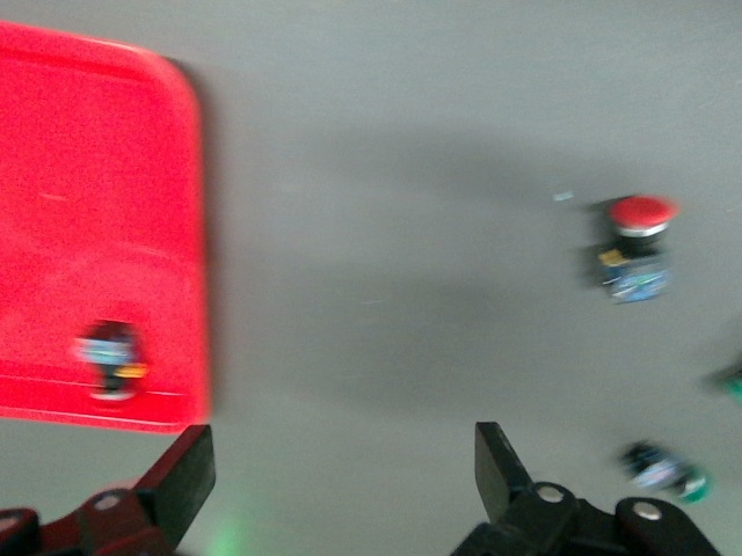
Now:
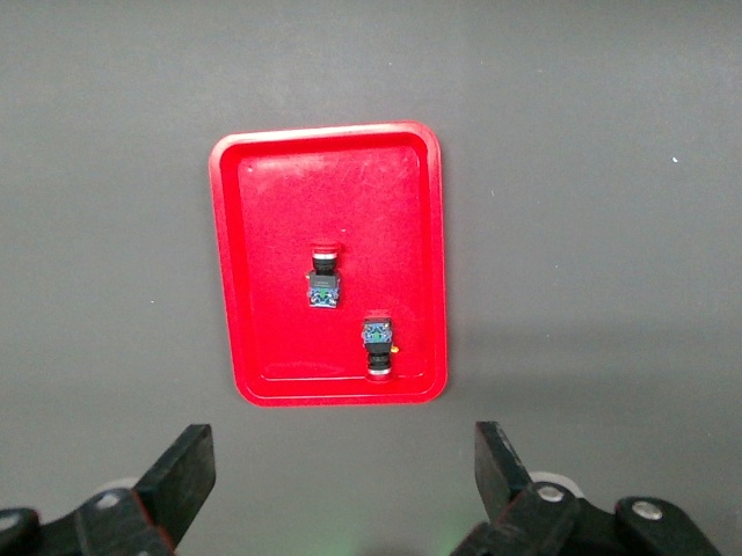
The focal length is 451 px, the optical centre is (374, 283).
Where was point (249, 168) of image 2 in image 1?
out of view
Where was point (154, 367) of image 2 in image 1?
out of view
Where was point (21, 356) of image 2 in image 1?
out of view
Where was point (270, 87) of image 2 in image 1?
out of view
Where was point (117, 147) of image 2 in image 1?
out of view
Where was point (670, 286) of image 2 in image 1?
[517, 349]
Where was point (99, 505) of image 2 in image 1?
on the gripper
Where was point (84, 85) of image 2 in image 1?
out of view
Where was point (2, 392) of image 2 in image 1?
out of view
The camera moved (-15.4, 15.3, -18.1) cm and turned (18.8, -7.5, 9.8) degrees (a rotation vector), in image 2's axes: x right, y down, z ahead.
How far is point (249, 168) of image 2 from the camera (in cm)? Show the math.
In image 1: out of view, so can't triangulate
Depth: about 54.0 cm
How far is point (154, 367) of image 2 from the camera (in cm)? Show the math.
In image 1: out of view, so can't triangulate
Depth: about 59.6 cm
